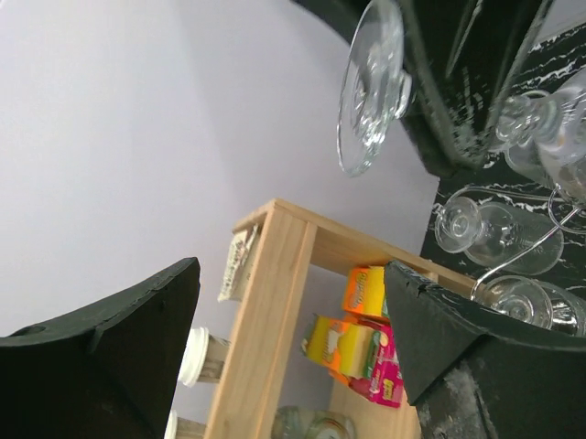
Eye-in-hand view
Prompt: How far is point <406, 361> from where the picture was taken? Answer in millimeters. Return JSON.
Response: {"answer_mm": 118}

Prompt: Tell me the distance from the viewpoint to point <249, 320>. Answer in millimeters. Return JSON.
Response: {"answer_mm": 394}

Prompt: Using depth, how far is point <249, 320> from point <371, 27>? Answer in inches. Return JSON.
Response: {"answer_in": 12.7}

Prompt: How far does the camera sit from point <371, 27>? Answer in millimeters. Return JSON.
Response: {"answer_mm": 146}

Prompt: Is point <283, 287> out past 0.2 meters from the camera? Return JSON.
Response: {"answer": true}

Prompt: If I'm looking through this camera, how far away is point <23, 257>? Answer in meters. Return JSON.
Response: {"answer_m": 0.554}

